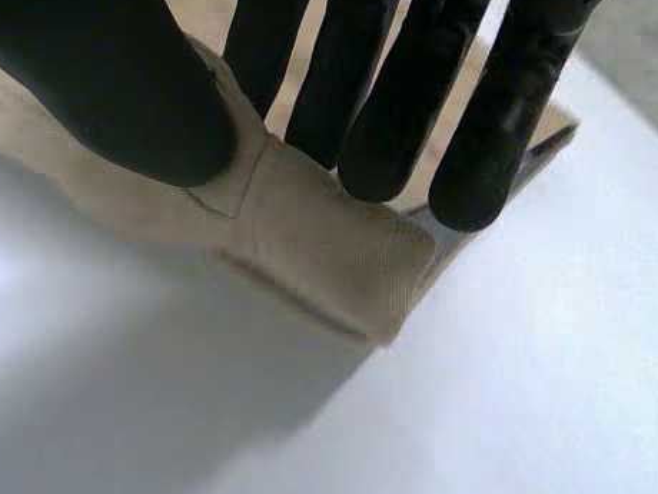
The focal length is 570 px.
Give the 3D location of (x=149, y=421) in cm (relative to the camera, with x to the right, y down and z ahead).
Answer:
(-5.5, 5.4, 17.3)

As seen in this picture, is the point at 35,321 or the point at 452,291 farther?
the point at 452,291

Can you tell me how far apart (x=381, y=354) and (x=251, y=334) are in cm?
5.6

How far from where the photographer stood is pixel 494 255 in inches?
12.39

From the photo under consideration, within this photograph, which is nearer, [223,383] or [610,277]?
[223,383]

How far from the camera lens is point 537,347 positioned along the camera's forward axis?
284mm

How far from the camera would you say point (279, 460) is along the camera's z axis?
187 mm

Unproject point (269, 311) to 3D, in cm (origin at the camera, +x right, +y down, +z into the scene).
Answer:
(-2.3, 2.4, 21.6)

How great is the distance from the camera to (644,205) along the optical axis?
1.532ft

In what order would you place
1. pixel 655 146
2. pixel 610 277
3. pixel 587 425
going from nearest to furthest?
pixel 587 425 < pixel 610 277 < pixel 655 146

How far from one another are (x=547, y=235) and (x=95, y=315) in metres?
0.27

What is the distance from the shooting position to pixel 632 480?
26.5 centimetres

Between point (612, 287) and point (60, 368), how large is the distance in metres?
0.32

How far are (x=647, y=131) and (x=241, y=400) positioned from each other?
563mm

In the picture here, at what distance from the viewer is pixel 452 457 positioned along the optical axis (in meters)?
0.22

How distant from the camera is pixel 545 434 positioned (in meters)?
0.25

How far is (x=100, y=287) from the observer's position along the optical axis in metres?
0.19

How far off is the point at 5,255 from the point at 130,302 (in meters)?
0.04

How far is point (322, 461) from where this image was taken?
7.66 inches

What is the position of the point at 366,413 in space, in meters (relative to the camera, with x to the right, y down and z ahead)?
(0.014, 0.061, 0.213)

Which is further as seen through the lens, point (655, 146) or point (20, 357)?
point (655, 146)

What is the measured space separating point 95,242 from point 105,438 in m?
0.07

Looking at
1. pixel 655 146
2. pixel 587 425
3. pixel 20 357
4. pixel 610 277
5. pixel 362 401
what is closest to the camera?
pixel 20 357
